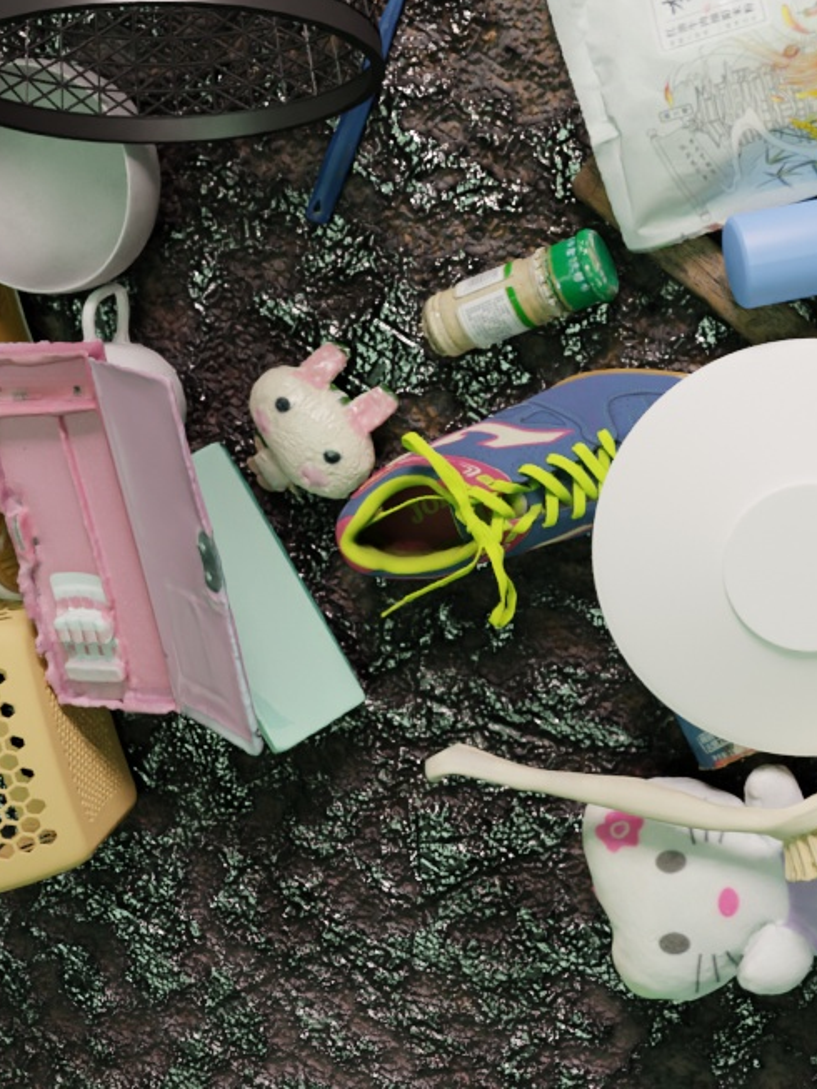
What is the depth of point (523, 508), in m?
0.81
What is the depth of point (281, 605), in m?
0.92
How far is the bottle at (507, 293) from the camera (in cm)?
85.2
